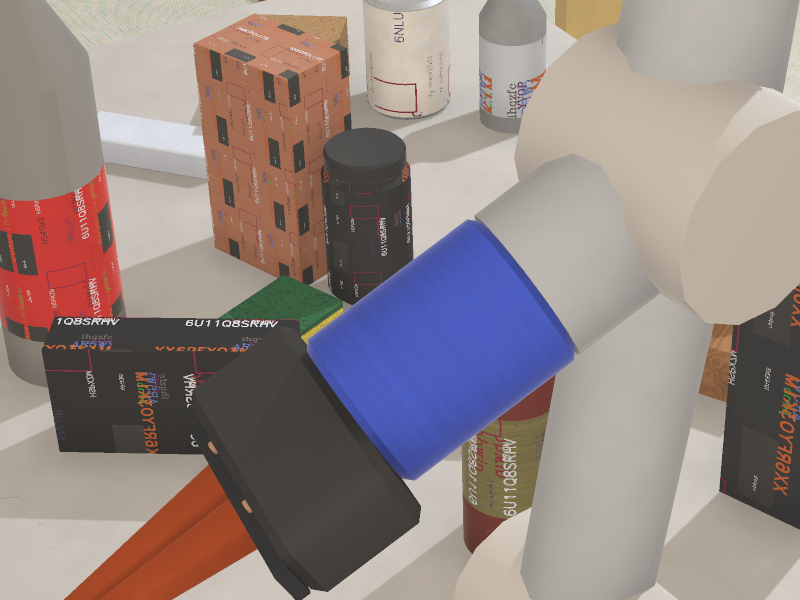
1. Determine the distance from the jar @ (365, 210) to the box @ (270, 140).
0.09 meters
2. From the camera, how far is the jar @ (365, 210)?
1.31 meters
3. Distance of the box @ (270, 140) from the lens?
1.33 meters
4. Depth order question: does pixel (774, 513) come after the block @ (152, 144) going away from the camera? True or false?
false
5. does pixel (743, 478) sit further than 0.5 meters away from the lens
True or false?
true
